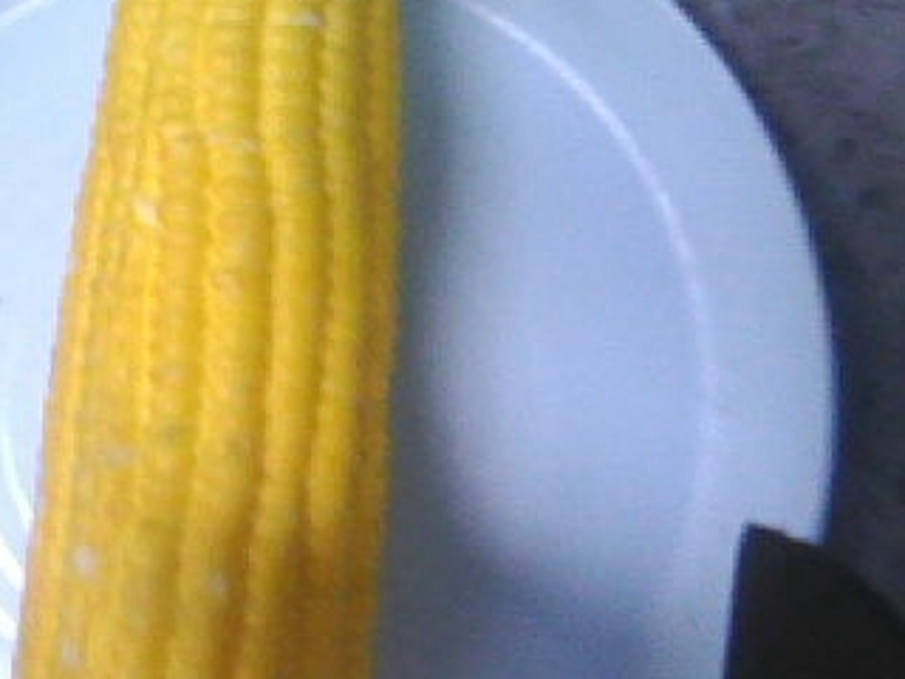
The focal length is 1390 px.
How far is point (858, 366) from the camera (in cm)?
21.7
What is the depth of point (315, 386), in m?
0.19
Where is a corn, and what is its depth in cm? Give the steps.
Location: (196, 632)
Edges: (64, 309), (391, 334)
Size in pixels = sqrt((391 - 64)^2 + (334 - 309)^2) = 328 px
Real size: about 4.6 cm
Distance = focal length * real size / size in pixels = 1390 * 4.6 / 328 = 19.5 cm
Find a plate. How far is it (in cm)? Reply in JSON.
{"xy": [612, 386], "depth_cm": 21.8}
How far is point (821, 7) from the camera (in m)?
0.22
